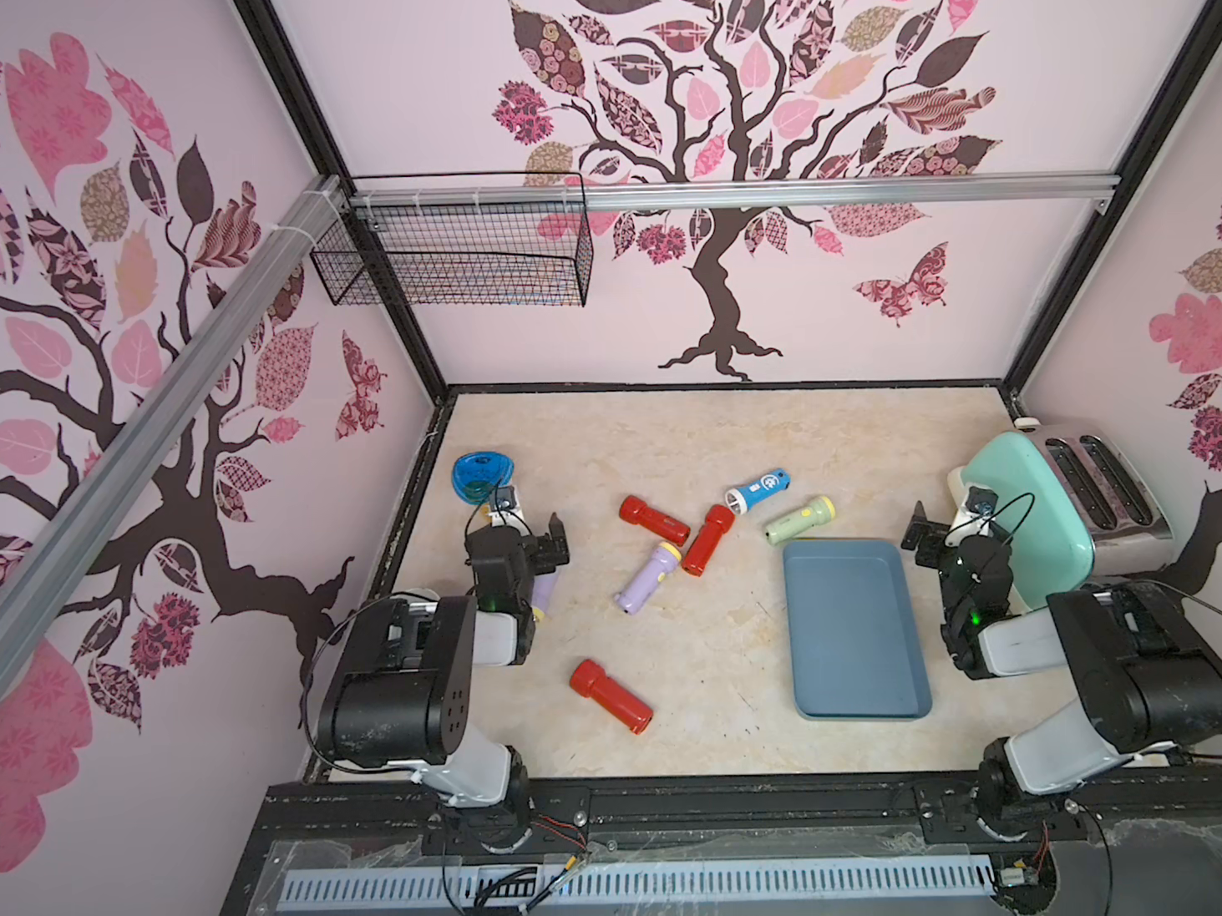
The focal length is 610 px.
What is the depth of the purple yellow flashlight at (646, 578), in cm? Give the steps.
Physical size ≈ 12.9 cm
Endpoints: (617, 610), (675, 546)
Size in the image = √((675 - 617)² + (610 - 546)²) = 86 px
Distance from the camera = focal length × physical size / size in the image = 610 × 12.9 / 86 = 91.5 cm
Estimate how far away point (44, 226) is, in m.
0.521
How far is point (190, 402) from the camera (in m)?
0.626
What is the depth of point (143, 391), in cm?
60.9
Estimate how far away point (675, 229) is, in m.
1.030
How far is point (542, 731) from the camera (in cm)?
82.3
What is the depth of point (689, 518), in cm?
103.3
